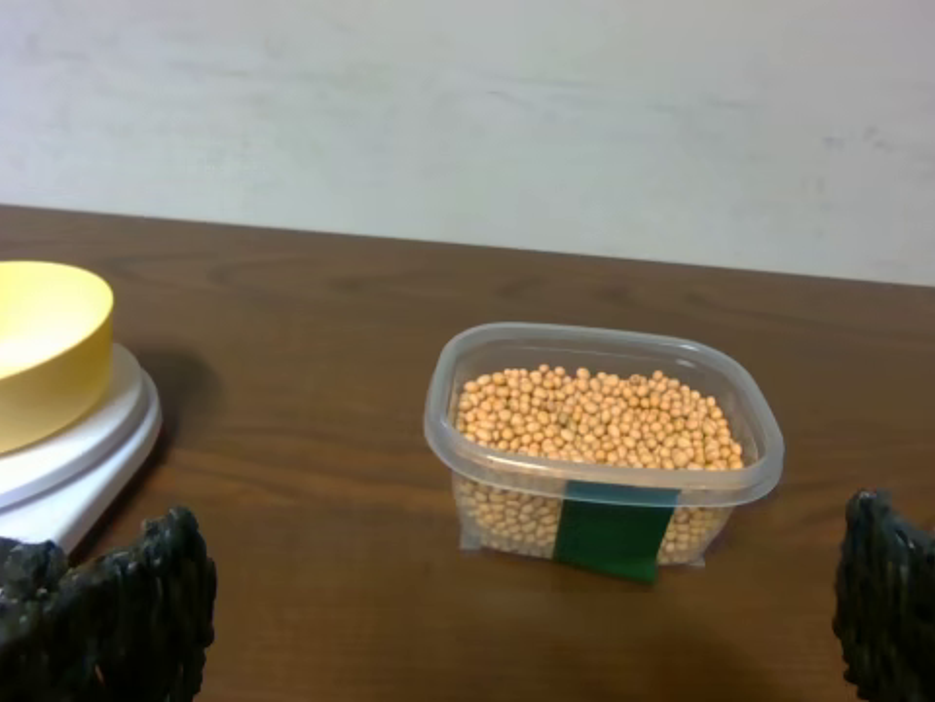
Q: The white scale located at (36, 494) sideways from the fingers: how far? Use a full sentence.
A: To line the gripper up with the white scale, it needs to move 20.8cm left.
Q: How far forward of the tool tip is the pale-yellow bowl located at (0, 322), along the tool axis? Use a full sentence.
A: The along-axis distance from the fingertips to the pale-yellow bowl works out to 22.6cm.
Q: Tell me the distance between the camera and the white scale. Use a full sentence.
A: From where the picture was taken, the white scale is about 27.3cm away.
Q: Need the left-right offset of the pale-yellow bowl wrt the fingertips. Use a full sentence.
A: The lateral shift required before the jaws line up with the pale-yellow bowl is 26.6cm left.
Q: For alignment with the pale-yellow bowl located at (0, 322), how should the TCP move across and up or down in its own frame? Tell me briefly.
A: The gripper should go 26.6cm left and 5.1cm down.
